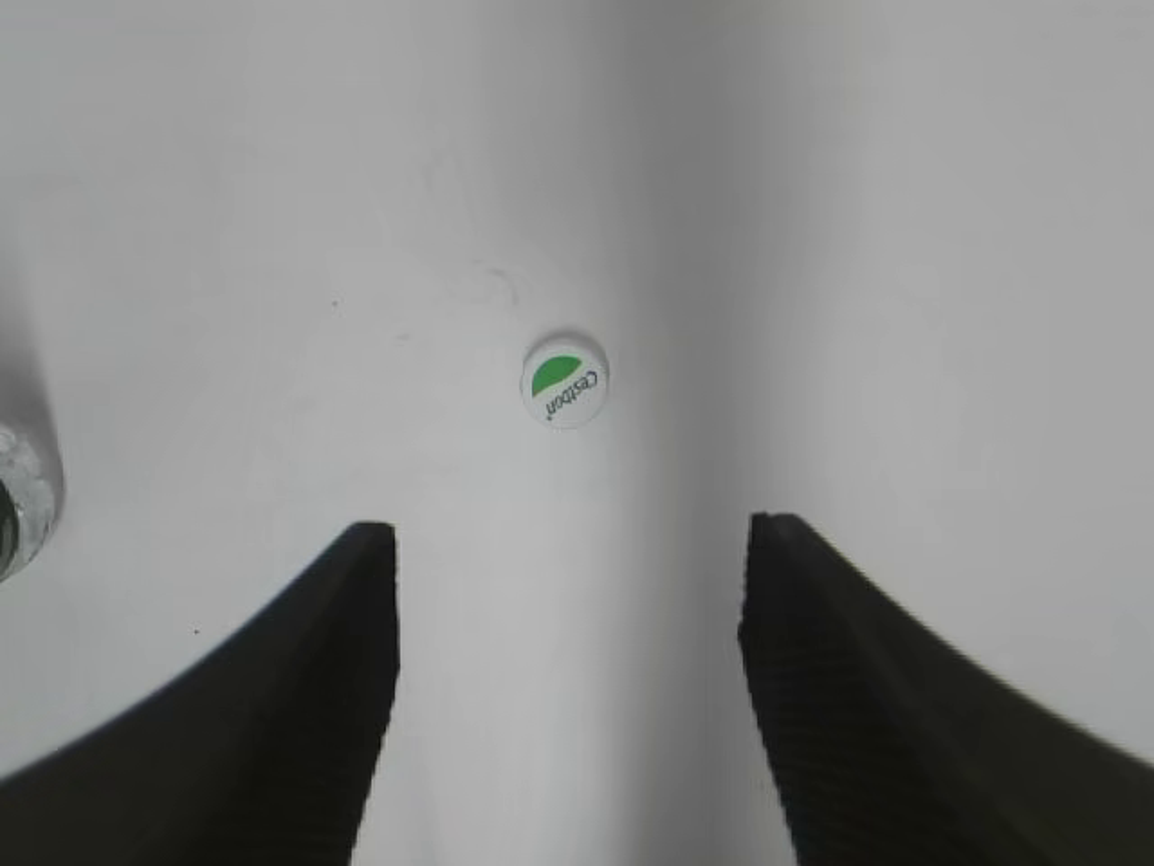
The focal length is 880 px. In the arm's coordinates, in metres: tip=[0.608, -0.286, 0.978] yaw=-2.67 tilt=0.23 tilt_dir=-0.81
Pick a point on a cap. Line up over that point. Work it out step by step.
Cap: pixel (563, 381)
Where the gripper would land: (597, 366)
Error right in the picture ≈ -0.012 m
Error up in the picture ≈ -0.005 m
Picture right, in the arm's axes = (cos(yaw), sin(yaw)) = (cos(-2.67), sin(-2.67)) = (-0.891, -0.454)
Picture up, in the arm's axes = (-sin(yaw), cos(yaw)) = (0.454, -0.891)
Move = error right × picture right + error up × picture up = -0.012 × (-0.891, -0.454) + (-0.005) × (0.454, -0.891) = (0.008, 0.010) m
Goal = tip + move = (0.608, -0.286) + (0.008, 0.010) = (0.616, -0.276) m
Distance to move = √(0.008² + 0.010²) = 0.013 m
Already lined up (within 0.02 m)? 0.013 < 0.02, so yes
